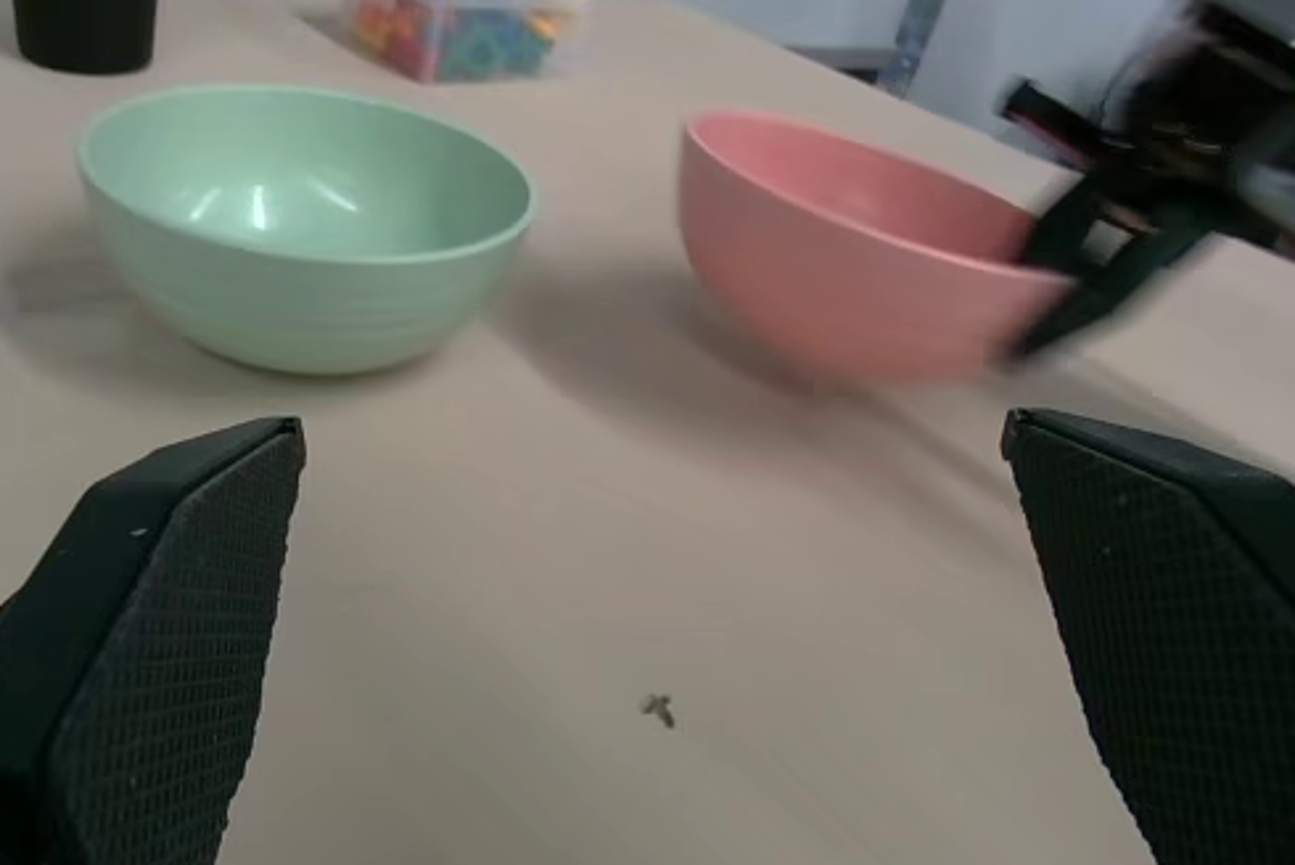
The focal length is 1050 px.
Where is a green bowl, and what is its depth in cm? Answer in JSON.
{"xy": [305, 228], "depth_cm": 35.7}
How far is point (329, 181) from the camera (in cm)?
36.7
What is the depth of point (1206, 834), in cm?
7.1
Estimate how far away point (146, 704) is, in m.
0.07
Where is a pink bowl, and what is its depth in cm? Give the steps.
Position in the image: (857, 260)
Edge pixels: (681, 202), (1027, 324)
Size in pixels = √((1027 - 681)² + (324 - 202)²) = 367 px
Actual size ≈ 10.9 cm
Distance = focal length · actual size / size in pixels = 1050 · 10.9 / 367 = 31.2 cm
